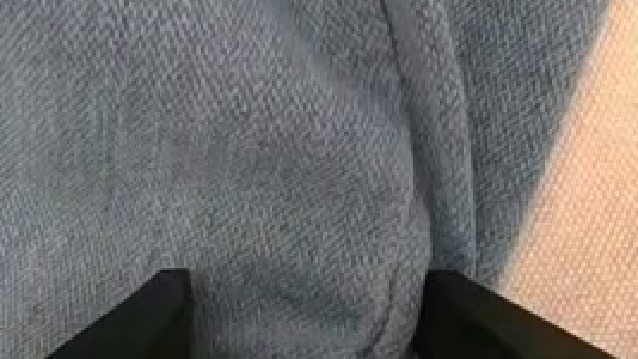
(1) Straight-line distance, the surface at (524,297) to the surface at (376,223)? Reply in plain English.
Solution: The actual distance between the surface at (524,297) and the surface at (376,223) is close to 2.5 centimeters.
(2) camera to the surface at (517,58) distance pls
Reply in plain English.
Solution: The range from the camera to the surface at (517,58) is 10.5 centimeters.
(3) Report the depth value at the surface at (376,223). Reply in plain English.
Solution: From the lens, the surface at (376,223) is about 10.2 centimeters away.
